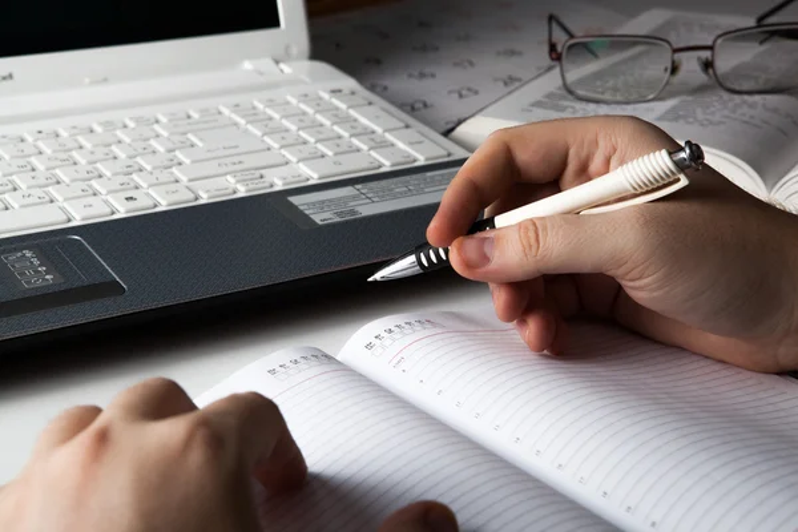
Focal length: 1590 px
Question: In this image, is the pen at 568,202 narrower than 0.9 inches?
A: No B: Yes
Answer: B

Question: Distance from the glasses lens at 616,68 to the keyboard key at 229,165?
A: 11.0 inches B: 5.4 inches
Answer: A

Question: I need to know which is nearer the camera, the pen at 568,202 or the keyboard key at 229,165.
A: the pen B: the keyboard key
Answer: A

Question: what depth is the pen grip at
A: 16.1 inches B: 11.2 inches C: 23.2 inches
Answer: C

